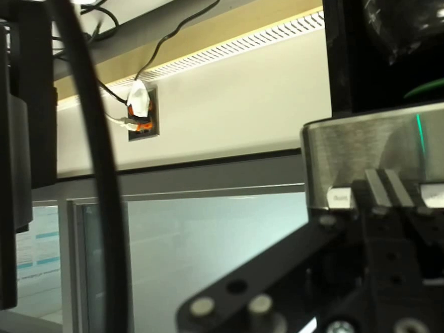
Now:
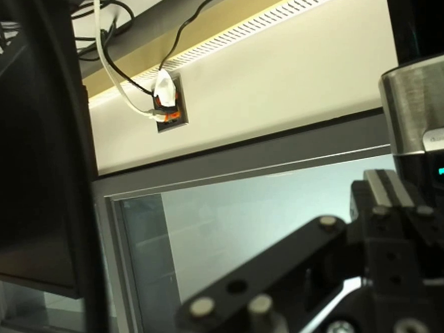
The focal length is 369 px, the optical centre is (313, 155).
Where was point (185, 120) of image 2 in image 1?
[156, 132]
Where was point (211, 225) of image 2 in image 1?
[172, 240]
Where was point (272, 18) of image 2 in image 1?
[250, 43]
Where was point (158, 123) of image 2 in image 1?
[129, 132]
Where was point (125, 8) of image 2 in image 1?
[109, 15]
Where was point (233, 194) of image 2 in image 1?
[197, 211]
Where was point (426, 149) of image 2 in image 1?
[329, 206]
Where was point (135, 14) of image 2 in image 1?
[119, 22]
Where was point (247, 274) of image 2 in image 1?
on the gripper
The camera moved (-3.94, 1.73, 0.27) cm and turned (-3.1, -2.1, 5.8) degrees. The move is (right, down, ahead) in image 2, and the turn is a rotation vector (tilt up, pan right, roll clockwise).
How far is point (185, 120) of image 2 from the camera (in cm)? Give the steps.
In image 1: (156, 132)
Lens distortion: small
Corrected for the turn = (156, 132) rotated by (3.1, 2.1, -5.8) degrees = (169, 128)
Disparity in x = 169 − 185 = -16 px
Pixels from centre = 169 − 313 = -144 px
Depth = (focal length × move right − pixels from centre × move ahead) / disparity = (369 × (-3.94) − (-144) × 0.27) / (-16) = (-1453.86 − (-38.88)) / (-16) = -1414.98 / (-16) = 88.4 cm
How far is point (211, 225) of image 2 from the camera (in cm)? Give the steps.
In image 1: (172, 240)
Lens distortion: small
Corrected for the turn = (172, 240) rotated by (3.1, 2.1, -5.8) degrees = (197, 231)
Disparity in x = 197 − 211 = -14 px
Pixels from centre = 197 − 313 = -116 px
Depth = (focal length × move right − pixels from centre × move ahead) / disparity = (369 × (-3.94) − (-116) × 0.27) / (-14) = (-1453.86 − (-31.32)) / (-14) = -1422.54 / (-14) = 101.6 cm
